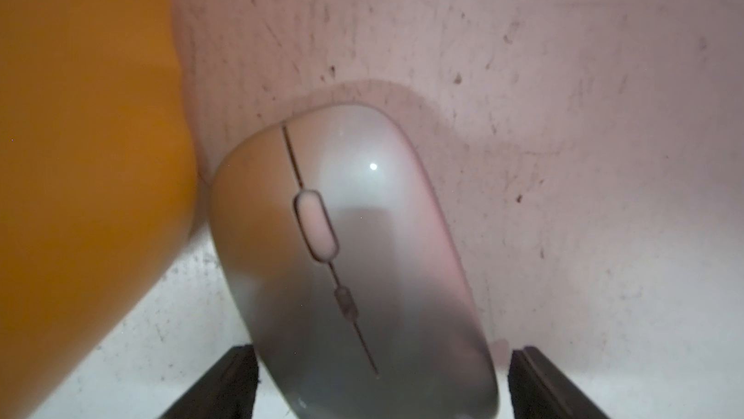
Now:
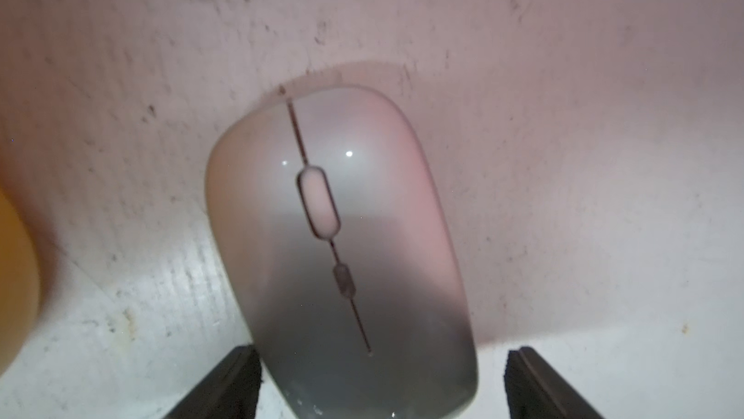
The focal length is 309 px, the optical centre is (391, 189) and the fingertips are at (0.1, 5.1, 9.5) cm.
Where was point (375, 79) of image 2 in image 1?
[549, 88]
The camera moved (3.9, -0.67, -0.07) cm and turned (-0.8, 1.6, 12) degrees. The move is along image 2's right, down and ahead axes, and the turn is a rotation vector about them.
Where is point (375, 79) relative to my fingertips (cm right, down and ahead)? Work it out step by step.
Same point in image 1: (549, 88)
Lens distortion: small
Without the rotation = (549, 88) rotated by (0.8, -1.6, -12) degrees = (515, 55)
Disparity in x = 515 − 375 = 140 px
Pixels from centre = 515 − 391 = 124 px
Depth = (focal length × move right − pixels from centre × move ahead) ÷ disparity = (309 × 3.9 − 124 × (-0.07)) ÷ 140 = (1205.1 − (-8.68)) ÷ 140 = 1213.78 ÷ 140 = 8.7 cm
Right of the camera ≈ -0.4 cm
Down from the camera ≈ -2.9 cm
From the fingertips = (right, down, depth) − fingertips = (-0.4, -2.9, 8.7) − (0.1, 5.1, 9.5) = (-0.5, -8.0, -0.8) cm
Between the fingers? no
